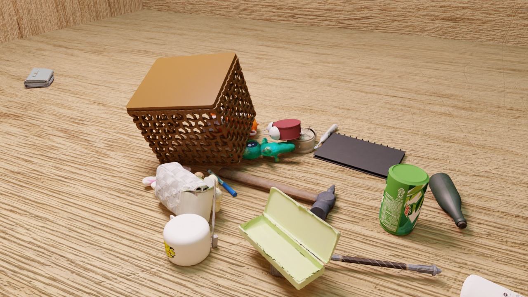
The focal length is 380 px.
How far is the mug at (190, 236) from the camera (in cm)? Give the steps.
Edge pixels: (188, 213), (188, 266)
Real size across the view: about 10.9 cm
Size in pixels = 266 - 213 = 53 px
Depth = focal length * real size / size in pixels = 380 * 10.9 / 53 = 78.2 cm
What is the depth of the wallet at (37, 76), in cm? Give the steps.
Edge pixels: (24, 81), (53, 79)
Real size across the view: about 12.8 cm
Size in pixels = sqrt((53 - 24)^2 + (81 - 79)^2) = 29 px
Depth = focal length * real size / size in pixels = 380 * 12.8 / 29 = 167.7 cm
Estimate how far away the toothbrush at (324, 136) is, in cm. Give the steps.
Edge pixels: (337, 124), (314, 148)
Real size across the view: about 10.6 cm
Size in pixels = sqrt((337 - 314)^2 + (148 - 124)^2) = 33 px
Depth = focal length * real size / size in pixels = 380 * 10.6 / 33 = 122.1 cm
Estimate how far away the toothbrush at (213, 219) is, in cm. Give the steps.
Edge pixels: (214, 179), (214, 247)
Real size across the view: about 13.6 cm
Size in pixels = 247 - 179 = 68 px
Depth = focal length * real size / size in pixels = 380 * 13.6 / 68 = 76.0 cm
